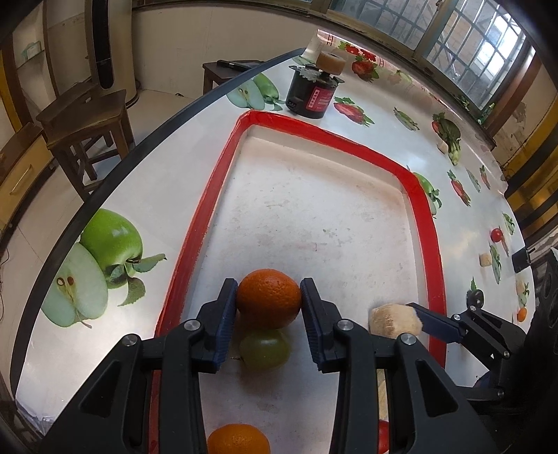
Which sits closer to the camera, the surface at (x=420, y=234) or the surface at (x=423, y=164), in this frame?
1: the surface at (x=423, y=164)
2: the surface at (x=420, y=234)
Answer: 2
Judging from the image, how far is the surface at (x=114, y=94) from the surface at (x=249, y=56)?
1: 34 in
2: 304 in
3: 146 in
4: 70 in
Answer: 1
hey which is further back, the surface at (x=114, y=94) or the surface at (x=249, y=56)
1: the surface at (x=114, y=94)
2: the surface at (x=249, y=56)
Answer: 2
